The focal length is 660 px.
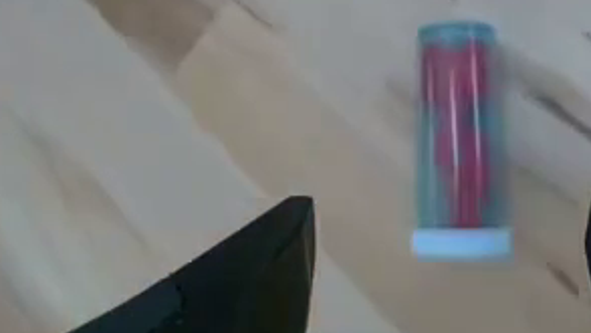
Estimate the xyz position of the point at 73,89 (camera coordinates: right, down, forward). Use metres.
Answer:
(-0.080, -0.029, 0.252)

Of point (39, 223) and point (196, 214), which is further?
point (39, 223)

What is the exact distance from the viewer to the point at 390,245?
19.6 centimetres

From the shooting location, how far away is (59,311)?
25.2 centimetres

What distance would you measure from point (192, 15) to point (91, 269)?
0.316ft

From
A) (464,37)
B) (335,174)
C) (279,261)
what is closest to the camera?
(279,261)

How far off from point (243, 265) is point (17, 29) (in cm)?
22.0

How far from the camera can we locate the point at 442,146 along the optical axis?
0.573 feet

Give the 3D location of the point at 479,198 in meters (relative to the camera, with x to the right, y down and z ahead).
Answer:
(0.048, 0.009, 0.167)

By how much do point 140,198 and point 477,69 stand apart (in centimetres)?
12.8

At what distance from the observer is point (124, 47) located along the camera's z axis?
242 mm

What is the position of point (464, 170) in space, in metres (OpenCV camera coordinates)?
(0.045, 0.001, 0.170)

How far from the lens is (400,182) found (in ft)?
0.637

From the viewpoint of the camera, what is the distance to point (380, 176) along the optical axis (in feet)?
0.647

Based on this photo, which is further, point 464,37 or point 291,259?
point 464,37

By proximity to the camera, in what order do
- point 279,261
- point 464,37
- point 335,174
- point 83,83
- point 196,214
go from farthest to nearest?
point 83,83, point 196,214, point 335,174, point 464,37, point 279,261

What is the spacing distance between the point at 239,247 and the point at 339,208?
118 millimetres

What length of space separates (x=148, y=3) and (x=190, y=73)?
1.27 inches

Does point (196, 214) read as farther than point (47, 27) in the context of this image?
No

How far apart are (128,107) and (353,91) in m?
0.086

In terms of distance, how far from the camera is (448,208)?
169 mm

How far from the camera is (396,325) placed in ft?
0.639

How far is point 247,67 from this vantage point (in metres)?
0.219
